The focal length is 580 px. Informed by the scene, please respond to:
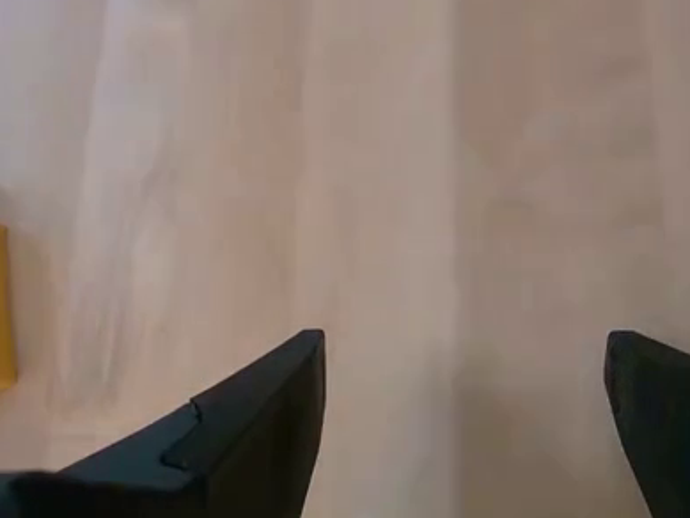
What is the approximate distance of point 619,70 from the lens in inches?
5.01

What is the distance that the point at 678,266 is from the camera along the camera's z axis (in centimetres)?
11.2

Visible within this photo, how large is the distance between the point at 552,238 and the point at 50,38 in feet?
0.729

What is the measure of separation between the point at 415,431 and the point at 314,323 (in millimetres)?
40

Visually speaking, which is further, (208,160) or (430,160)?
(208,160)

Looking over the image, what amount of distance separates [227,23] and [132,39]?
0.150 ft

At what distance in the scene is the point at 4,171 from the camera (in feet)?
0.794

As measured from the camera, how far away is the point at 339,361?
0.485ft

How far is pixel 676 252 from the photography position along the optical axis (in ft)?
0.370

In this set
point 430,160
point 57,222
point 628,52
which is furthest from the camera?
point 57,222

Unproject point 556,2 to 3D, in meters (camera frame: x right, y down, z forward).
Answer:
(0.053, -0.064, 0.139)

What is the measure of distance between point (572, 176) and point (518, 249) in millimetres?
21

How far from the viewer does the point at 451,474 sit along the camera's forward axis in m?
0.127

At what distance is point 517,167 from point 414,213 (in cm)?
2.8

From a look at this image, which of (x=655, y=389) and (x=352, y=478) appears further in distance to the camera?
(x=352, y=478)

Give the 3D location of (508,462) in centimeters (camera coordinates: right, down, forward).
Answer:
(3.6, 4.4, 12.1)

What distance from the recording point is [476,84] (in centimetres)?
14.5

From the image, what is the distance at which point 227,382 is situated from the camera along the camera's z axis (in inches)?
3.36

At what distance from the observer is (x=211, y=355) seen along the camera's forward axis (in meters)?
0.169

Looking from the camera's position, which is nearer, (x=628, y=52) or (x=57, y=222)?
(x=628, y=52)

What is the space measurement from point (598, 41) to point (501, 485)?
0.105 metres

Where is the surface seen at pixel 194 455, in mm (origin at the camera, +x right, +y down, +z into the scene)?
(-16, 22, 65)

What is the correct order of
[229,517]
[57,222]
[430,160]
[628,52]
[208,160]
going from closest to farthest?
[229,517] < [628,52] < [430,160] < [208,160] < [57,222]
